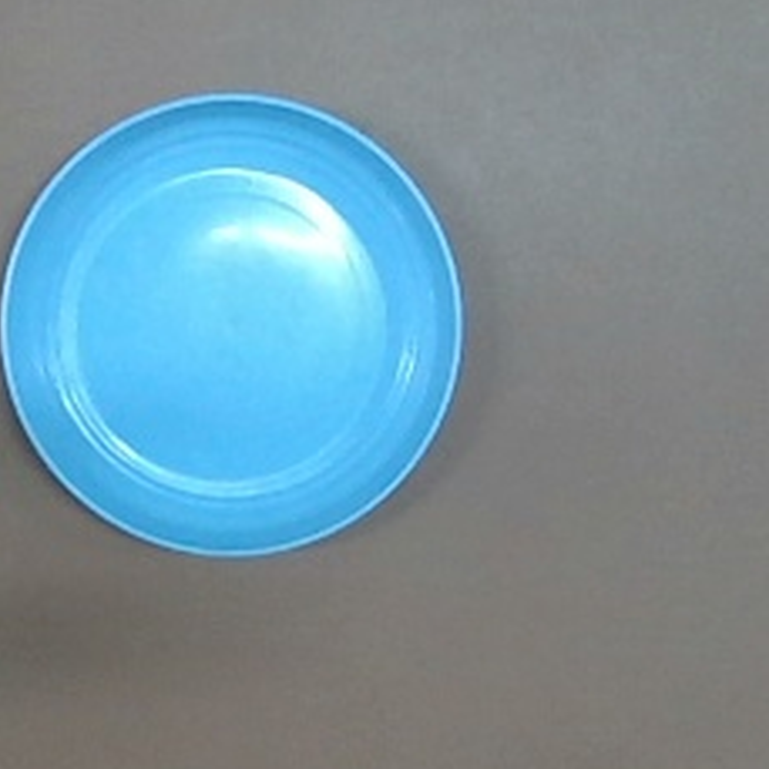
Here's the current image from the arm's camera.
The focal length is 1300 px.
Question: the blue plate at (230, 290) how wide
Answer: About 0.196 meters

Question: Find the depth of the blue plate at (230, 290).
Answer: About 0.570 meters

